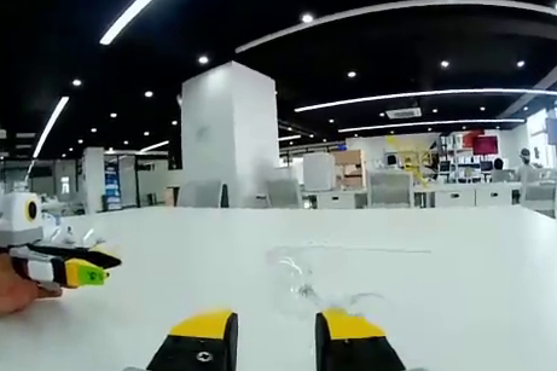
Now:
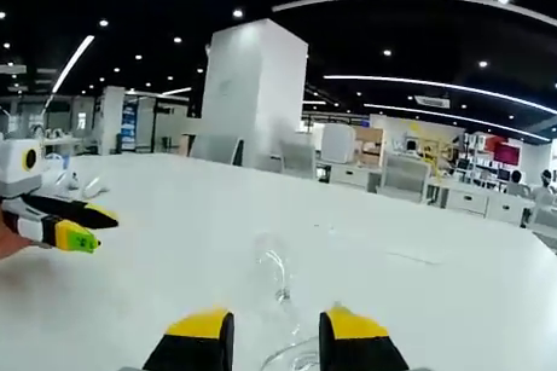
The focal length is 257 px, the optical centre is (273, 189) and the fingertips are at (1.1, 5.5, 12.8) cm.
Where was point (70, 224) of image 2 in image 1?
[79, 261]
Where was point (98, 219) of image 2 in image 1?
[102, 259]
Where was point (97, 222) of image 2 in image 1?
[102, 262]
